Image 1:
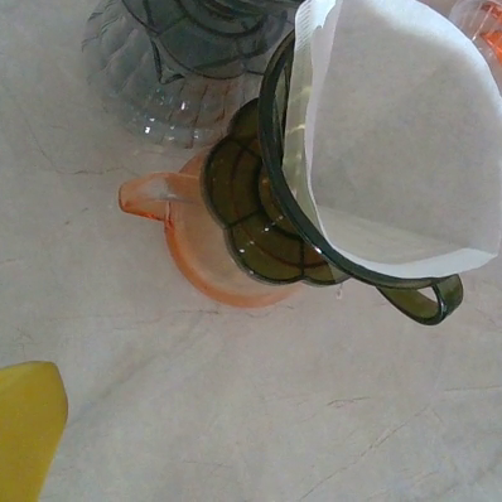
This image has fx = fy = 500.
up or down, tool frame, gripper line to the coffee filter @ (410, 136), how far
4 millimetres up.
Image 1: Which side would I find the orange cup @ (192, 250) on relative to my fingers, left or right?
That's left.
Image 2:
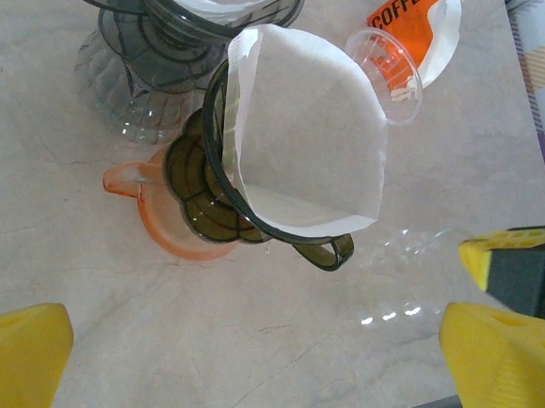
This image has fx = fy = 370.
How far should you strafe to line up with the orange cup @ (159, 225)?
Maybe 75 millimetres left.
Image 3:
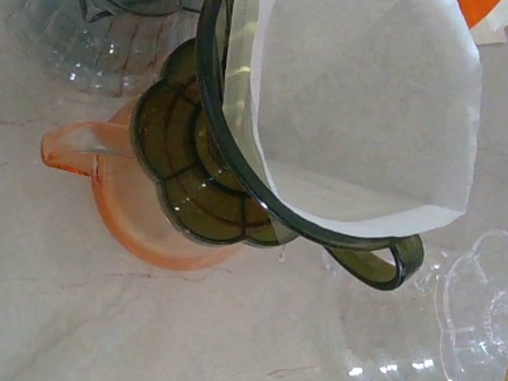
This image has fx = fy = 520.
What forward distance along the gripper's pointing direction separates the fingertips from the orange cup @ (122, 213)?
That'd be 179 millimetres.
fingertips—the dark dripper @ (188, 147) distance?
Estimated at 135 millimetres.
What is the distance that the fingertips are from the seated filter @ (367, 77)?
It's 137 millimetres.
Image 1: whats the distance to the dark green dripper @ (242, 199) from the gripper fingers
roughly 142 millimetres
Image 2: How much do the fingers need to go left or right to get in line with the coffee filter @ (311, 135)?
My estimate is 34 millimetres right.
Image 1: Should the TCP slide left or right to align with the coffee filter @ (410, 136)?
Hmm, right.
